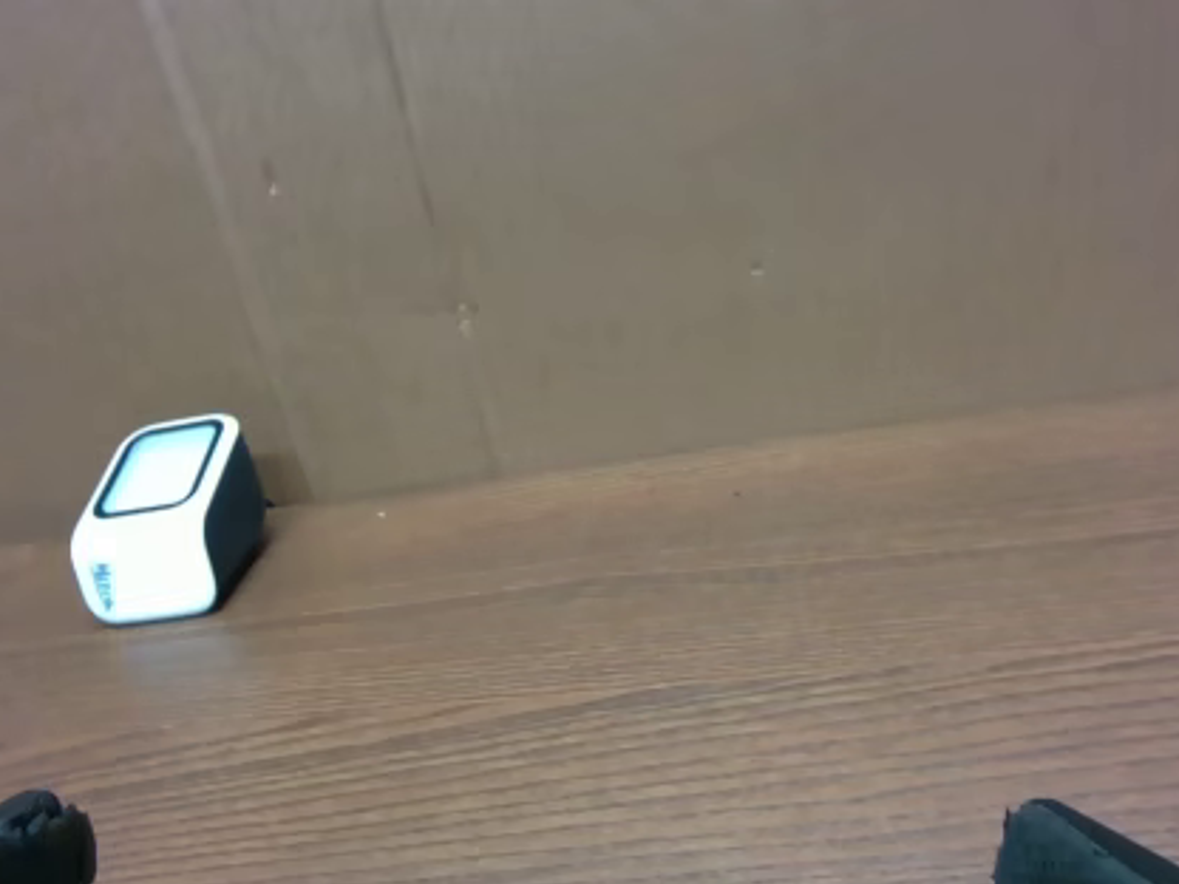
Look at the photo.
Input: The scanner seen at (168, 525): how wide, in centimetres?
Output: approx. 12.4 centimetres
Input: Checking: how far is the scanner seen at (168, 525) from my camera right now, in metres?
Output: approx. 0.547 metres
